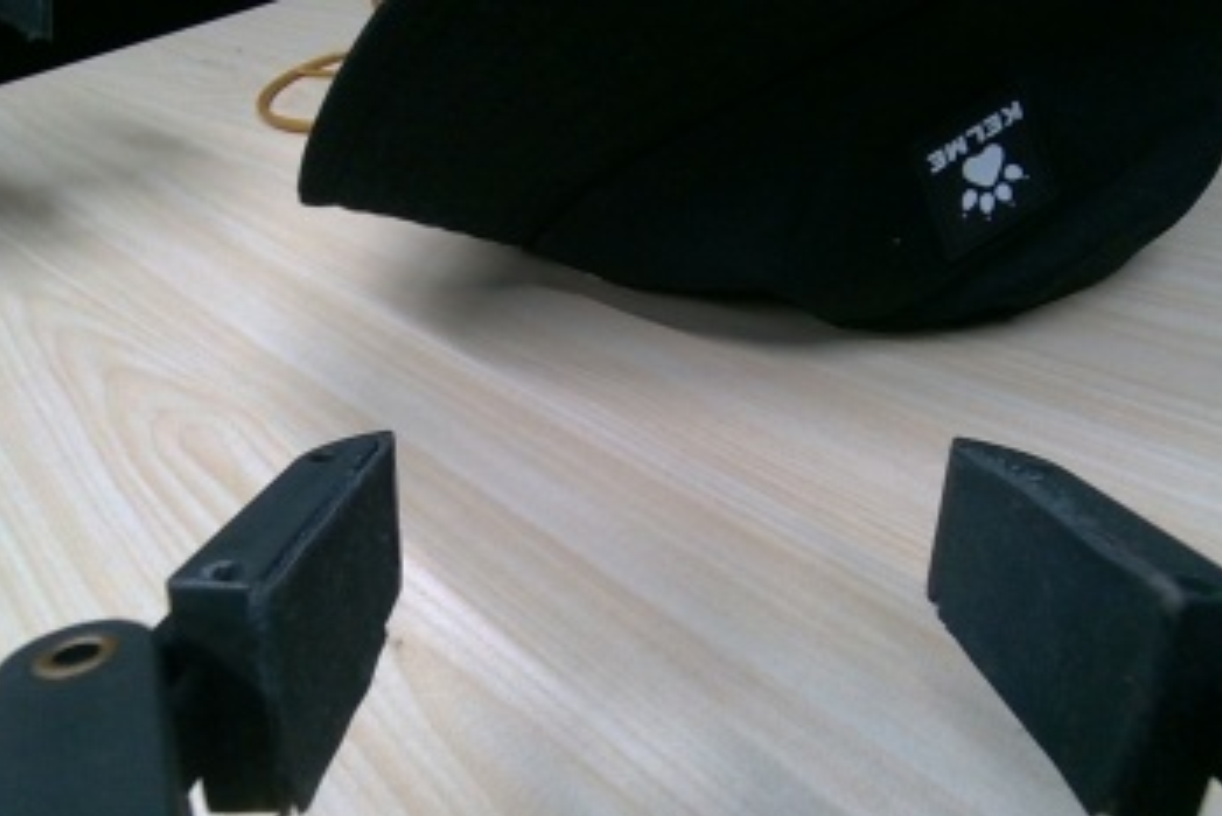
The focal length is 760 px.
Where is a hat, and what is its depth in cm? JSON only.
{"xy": [691, 141], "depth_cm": 19.7}
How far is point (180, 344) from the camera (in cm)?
25.1
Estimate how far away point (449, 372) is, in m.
0.219
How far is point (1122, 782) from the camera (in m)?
0.069
